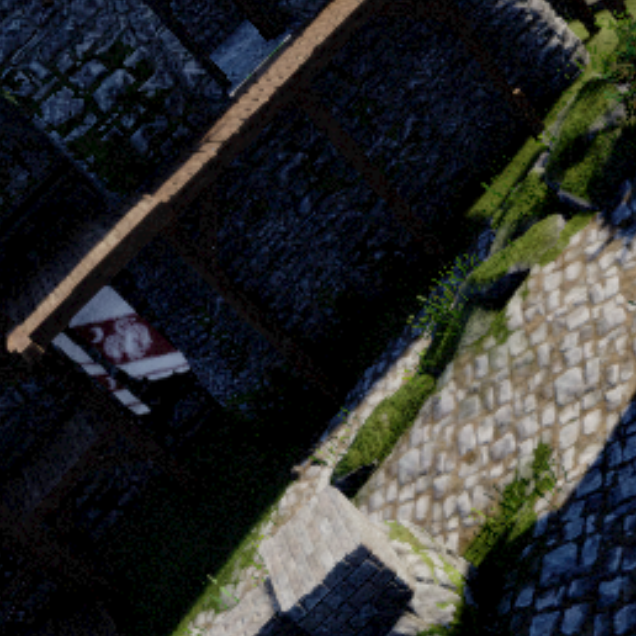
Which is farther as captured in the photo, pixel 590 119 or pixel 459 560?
pixel 590 119

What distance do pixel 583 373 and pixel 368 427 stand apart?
12.8ft

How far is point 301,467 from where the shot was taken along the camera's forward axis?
16.7 meters

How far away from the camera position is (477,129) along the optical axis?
20139 mm

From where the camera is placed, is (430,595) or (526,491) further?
(526,491)

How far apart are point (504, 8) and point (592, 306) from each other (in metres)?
11.6

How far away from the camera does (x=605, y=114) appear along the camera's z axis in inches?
498

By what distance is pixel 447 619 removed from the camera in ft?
25.6

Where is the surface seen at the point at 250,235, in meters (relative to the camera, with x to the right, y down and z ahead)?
(-1.65, -2.04, 18.58)

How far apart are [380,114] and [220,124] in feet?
14.7

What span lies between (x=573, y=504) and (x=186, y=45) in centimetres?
1423

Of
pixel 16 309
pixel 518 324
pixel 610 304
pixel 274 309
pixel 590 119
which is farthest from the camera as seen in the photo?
pixel 274 309

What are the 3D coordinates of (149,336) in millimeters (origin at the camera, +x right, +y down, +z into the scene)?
(-3528, 311, 16212)

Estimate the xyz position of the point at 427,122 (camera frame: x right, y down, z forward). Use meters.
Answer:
(2.73, -5.05, 19.81)

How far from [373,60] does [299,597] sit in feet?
48.8

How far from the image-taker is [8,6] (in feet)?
52.4

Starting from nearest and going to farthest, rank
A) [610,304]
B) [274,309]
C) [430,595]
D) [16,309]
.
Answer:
[430,595]
[610,304]
[16,309]
[274,309]

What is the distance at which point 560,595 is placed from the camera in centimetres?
767

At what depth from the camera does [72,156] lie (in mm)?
17559

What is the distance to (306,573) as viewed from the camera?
25.2 feet

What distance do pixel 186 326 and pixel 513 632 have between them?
11819 mm

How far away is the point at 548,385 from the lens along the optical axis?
10.6m
